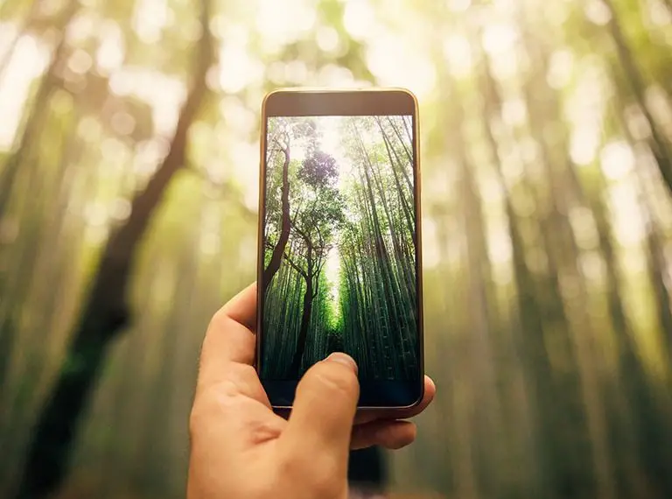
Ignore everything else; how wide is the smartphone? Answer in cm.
Approximately 7.6 cm
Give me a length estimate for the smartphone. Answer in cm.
Approximately 14.9 cm
